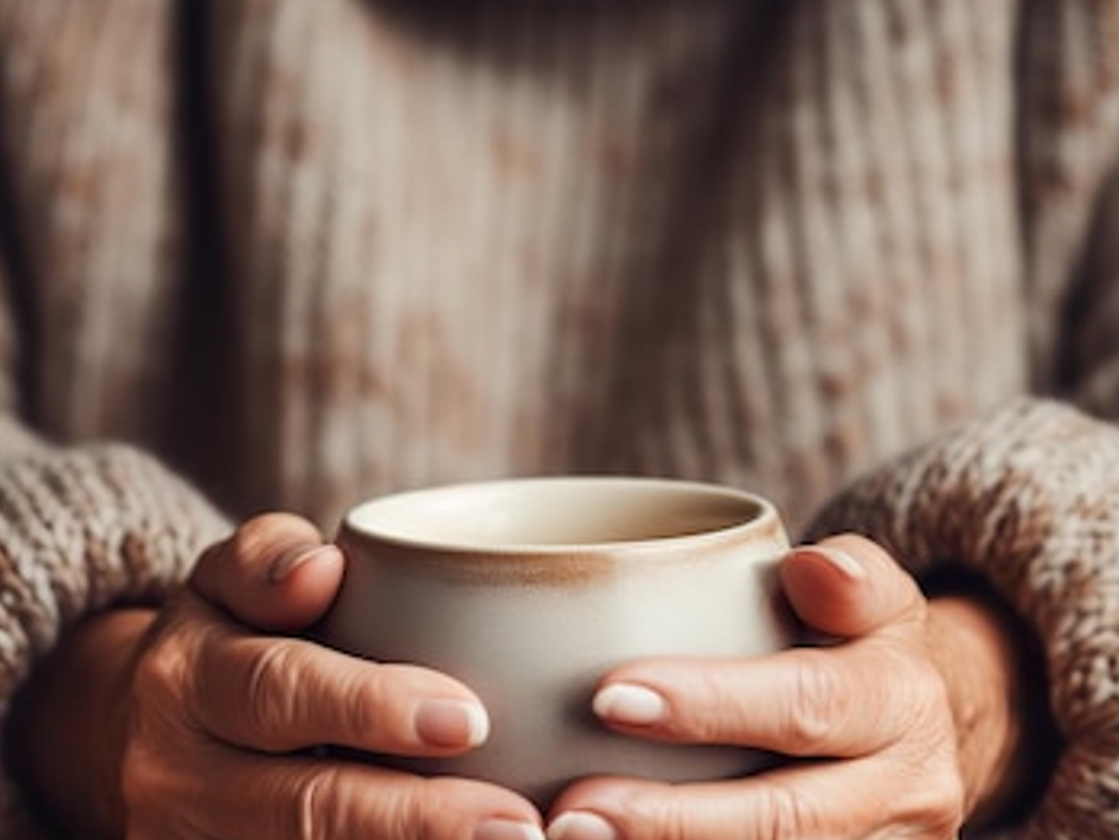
The Euclidean distance from the ceramic cup at pixel (553, 652) to the sweater cuff at pixel (1114, 665) measures 14 cm.
In the real world, the longest dimension of the cup rim is about 9 cm.
